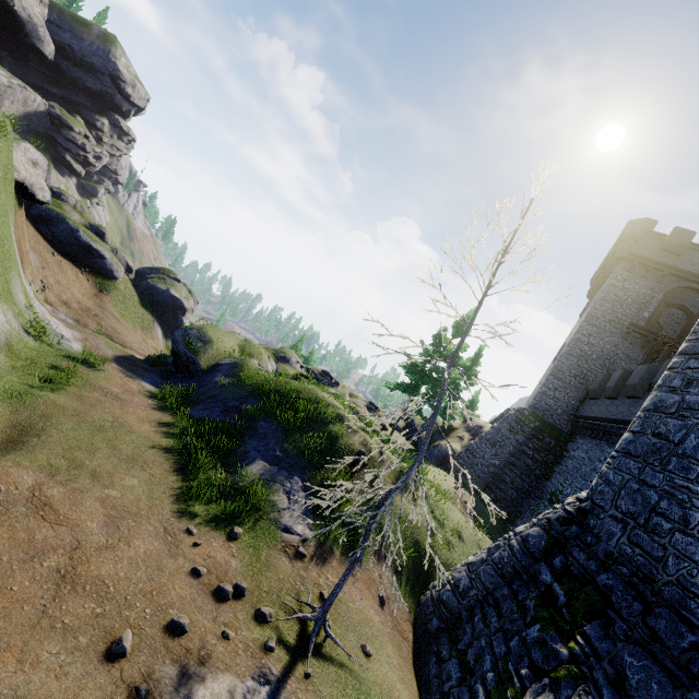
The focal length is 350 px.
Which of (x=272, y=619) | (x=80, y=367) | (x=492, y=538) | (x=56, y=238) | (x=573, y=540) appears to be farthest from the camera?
(x=56, y=238)

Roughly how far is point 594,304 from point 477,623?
2708 centimetres

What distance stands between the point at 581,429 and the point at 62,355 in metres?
29.8

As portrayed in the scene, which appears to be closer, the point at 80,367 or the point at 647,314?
the point at 80,367

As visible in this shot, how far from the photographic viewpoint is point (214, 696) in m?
4.80

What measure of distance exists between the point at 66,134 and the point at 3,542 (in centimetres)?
7114

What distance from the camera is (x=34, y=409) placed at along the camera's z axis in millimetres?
9305

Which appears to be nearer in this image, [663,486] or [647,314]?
[663,486]

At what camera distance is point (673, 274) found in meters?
25.8

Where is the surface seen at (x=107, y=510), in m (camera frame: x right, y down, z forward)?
(-4.89, 3.25, 7.06)

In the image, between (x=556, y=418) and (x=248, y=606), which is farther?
(x=556, y=418)

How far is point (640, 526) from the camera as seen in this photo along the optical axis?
706 cm

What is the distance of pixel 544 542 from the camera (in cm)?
893

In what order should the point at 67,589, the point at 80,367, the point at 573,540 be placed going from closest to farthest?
1. the point at 67,589
2. the point at 573,540
3. the point at 80,367

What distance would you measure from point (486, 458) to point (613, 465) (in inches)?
761

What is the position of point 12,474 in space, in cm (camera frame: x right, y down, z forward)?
(-647, 240, 671)

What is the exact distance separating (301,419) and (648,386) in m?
17.5

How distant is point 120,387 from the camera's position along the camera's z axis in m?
13.8

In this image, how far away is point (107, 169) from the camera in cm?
6875

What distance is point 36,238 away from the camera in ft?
76.2

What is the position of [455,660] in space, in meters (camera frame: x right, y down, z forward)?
(2.49, 7.25, 8.16)

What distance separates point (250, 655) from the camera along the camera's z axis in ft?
18.4

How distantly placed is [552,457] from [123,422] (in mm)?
27852
